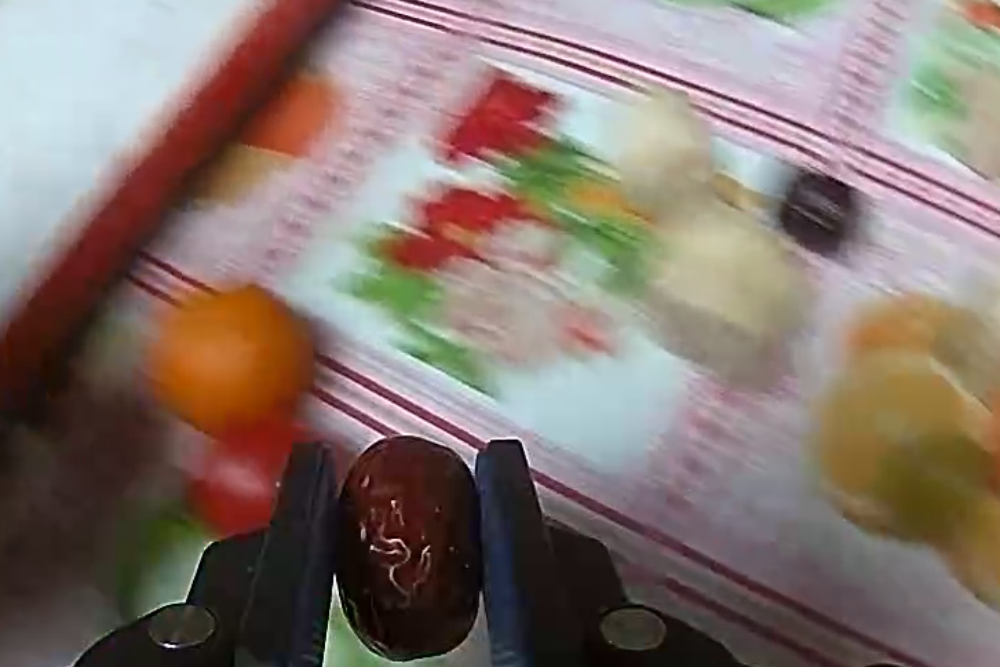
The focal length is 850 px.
Question: Relative to the dark red date seen at x=405, y=564, is the tangerine seen at x=230, y=358 on the left or the right in the image?
Answer: left

Question: Does the tangerine seen at x=230, y=358 have a width below 2 cm? Yes or no?
Answer: no

Question: Is the tangerine seen at x=230, y=358 at a larger or smaller distance from the camera than the dark red date seen at x=405, y=564? Say farther or closer.
Answer: farther

Question: In the picture, is the tomato seen at x=237, y=470 further left or further right than the dark red date seen at x=405, y=564?
Answer: left

Question: i need to know: does the dark red date seen at x=405, y=564 go farther from the camera or closer to the camera when it's moved to the tomato seen at x=237, y=470?
Answer: farther

Question: Picture-wise, is the tangerine seen at x=230, y=358 up or down from the dark red date seen at x=405, y=564?
Answer: up

